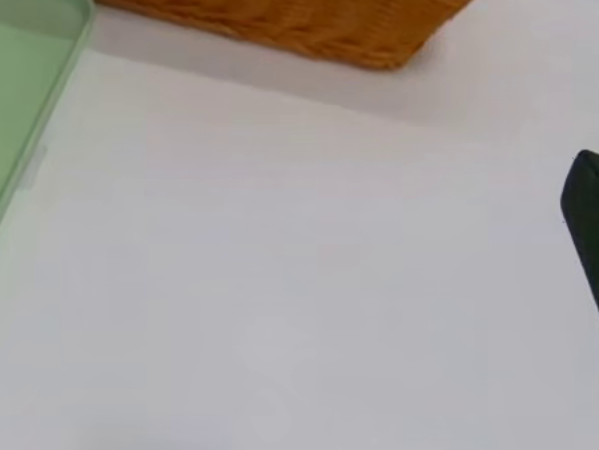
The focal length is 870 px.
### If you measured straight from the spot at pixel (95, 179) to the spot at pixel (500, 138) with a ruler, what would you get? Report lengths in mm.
235 millimeters

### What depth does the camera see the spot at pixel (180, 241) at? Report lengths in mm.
380 millimeters

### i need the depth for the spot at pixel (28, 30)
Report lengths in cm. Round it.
46 centimeters

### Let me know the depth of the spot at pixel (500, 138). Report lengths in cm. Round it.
51 centimeters

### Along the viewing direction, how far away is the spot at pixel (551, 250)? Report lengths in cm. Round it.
44 centimeters

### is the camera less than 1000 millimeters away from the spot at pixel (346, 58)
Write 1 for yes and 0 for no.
1

